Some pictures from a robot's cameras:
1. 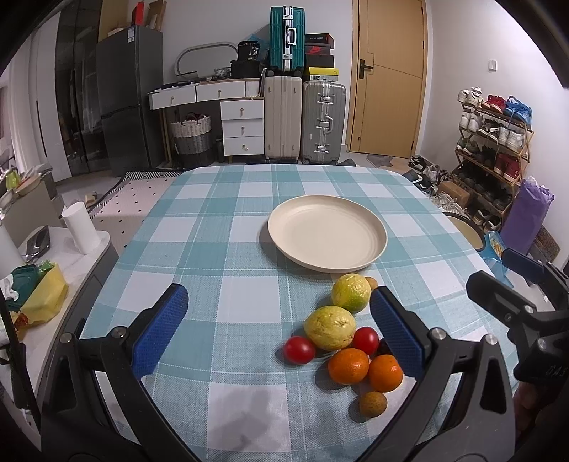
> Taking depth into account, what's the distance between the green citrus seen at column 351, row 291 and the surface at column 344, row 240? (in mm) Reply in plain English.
In the real scene, the green citrus seen at column 351, row 291 and the surface at column 344, row 240 are separated by 164 millimeters, point to point.
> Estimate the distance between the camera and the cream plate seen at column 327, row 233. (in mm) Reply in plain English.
In camera coordinates, the cream plate seen at column 327, row 233 has a depth of 420 millimeters.
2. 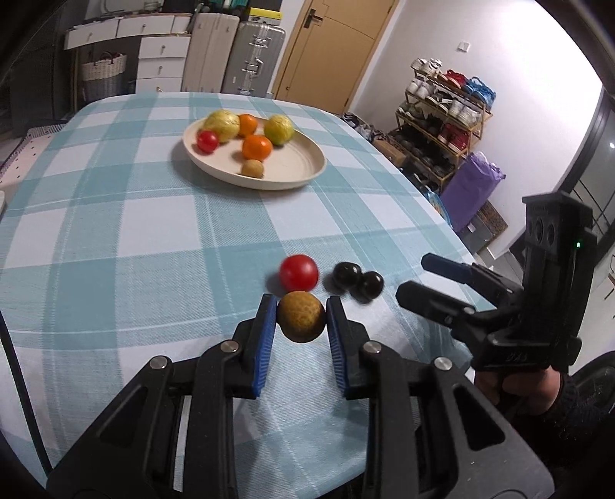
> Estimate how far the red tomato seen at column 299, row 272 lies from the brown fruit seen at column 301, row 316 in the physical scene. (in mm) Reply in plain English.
Between the brown fruit seen at column 301, row 316 and the red tomato seen at column 299, row 272, the distance is 91 millimeters.
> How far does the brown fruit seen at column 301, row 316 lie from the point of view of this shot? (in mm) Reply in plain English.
Seen from the camera, the brown fruit seen at column 301, row 316 lies at a depth of 111 millimeters.
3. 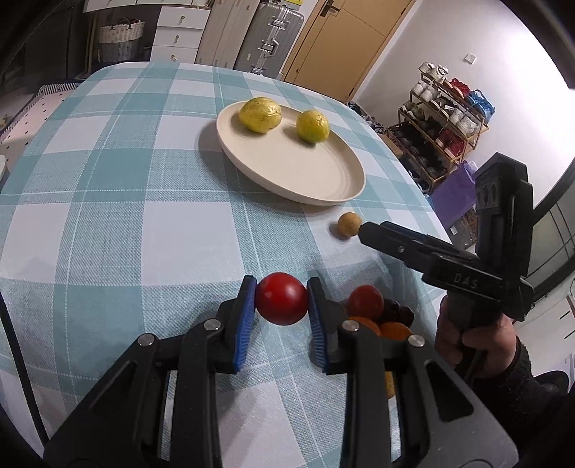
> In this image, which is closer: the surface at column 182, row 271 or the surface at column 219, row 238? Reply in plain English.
Of the surface at column 219, row 238 and the surface at column 182, row 271, the one nearer the lens is the surface at column 182, row 271.
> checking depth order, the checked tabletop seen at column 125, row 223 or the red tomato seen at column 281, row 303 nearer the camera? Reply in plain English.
In the comparison between the checked tabletop seen at column 125, row 223 and the red tomato seen at column 281, row 303, the closer to the camera is the red tomato.
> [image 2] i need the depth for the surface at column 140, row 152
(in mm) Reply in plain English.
The depth of the surface at column 140, row 152 is 280 millimeters.
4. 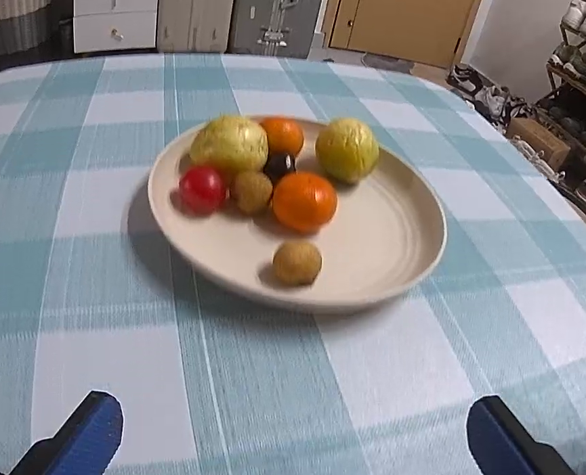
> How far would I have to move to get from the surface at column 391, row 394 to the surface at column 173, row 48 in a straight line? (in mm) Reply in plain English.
The distance from the surface at column 391, row 394 to the surface at column 173, row 48 is 1806 millimeters.
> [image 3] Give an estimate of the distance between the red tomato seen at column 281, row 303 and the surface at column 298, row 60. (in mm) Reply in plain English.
The 3D distance between the red tomato seen at column 281, row 303 and the surface at column 298, row 60 comes to 2735 millimeters.
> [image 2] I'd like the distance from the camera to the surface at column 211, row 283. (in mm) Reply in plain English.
The camera sees the surface at column 211, row 283 at a depth of 196 millimeters.
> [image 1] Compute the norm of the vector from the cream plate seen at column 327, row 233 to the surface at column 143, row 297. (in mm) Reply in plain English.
Taking depth into account, the cream plate seen at column 327, row 233 and the surface at column 143, row 297 are 349 millimeters apart.
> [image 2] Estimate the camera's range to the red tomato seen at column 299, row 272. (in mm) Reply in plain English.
The z-distance from the camera to the red tomato seen at column 299, row 272 is 202 millimeters.
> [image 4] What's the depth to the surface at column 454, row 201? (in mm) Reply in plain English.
The z-distance from the camera to the surface at column 454, row 201 is 400 millimeters.
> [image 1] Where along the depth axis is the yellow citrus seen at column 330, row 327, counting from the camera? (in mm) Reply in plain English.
As far as I can tell, the yellow citrus seen at column 330, row 327 is 221 millimeters from the camera.
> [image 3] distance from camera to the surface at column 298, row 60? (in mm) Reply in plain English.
From the lens, the surface at column 298, row 60 is about 2028 millimeters away.
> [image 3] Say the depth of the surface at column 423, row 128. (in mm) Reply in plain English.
Looking through the camera, the surface at column 423, row 128 is about 1543 millimeters away.
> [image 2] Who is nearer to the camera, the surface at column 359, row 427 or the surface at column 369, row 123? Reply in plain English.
Depth-wise, of the surface at column 359, row 427 and the surface at column 369, row 123, the nearer is the surface at column 359, row 427.
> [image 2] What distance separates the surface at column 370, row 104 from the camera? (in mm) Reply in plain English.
The depth of the surface at column 370, row 104 is 2546 millimeters.
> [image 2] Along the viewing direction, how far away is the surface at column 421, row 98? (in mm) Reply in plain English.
From the lens, the surface at column 421, row 98 is about 1550 millimeters away.
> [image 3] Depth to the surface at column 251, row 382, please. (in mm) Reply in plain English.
The distance from the camera to the surface at column 251, row 382 is 132 millimeters.
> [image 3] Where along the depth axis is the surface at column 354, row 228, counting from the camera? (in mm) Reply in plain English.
The surface at column 354, row 228 lies at roughly 248 millimeters from the camera.
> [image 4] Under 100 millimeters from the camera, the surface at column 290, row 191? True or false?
false
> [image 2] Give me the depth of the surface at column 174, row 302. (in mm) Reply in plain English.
Looking through the camera, the surface at column 174, row 302 is about 170 millimeters away.
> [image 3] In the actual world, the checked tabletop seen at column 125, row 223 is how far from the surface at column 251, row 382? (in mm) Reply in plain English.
The distance of the checked tabletop seen at column 125, row 223 from the surface at column 251, row 382 is about 165 millimeters.
